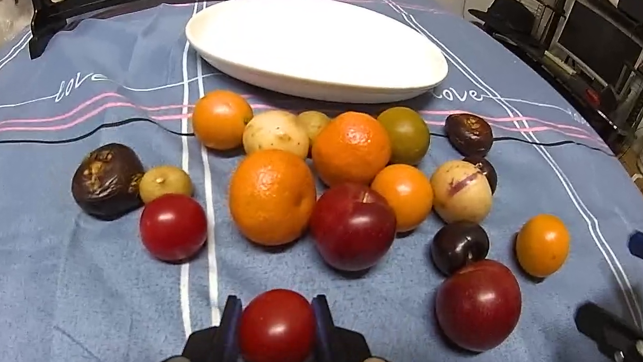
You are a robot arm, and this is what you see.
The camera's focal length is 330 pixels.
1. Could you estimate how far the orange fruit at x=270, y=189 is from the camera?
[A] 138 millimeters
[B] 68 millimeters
A
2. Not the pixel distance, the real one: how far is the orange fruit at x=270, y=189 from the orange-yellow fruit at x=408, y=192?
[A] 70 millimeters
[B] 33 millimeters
A
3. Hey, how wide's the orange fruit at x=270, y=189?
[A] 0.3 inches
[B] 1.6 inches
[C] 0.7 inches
B
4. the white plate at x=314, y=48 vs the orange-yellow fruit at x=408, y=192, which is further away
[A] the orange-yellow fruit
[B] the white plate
B
